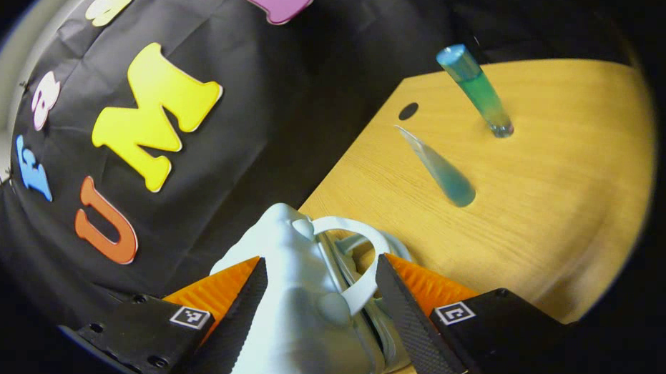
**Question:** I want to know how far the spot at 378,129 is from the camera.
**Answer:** Around 49 centimetres.

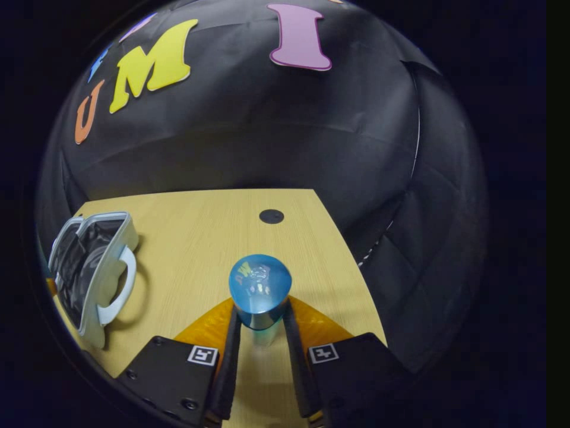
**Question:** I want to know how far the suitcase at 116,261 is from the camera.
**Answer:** Around 23 centimetres.

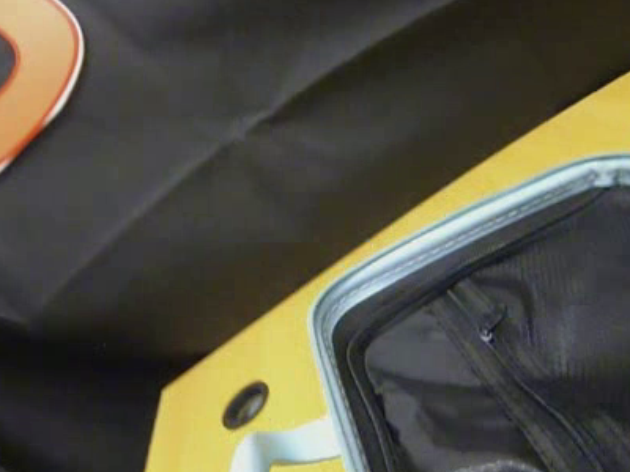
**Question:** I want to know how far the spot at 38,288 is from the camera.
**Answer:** Around 44 centimetres.

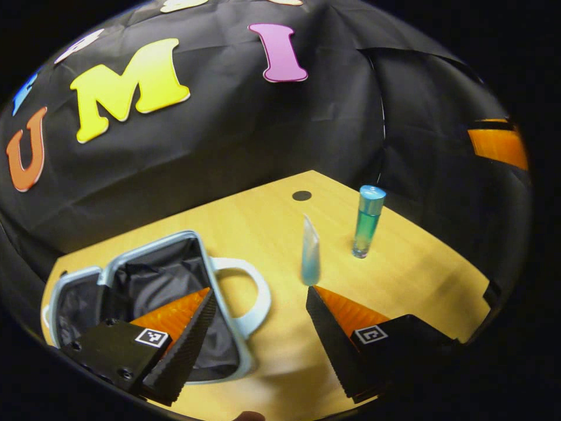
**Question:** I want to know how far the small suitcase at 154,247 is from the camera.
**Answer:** Around 27 centimetres.

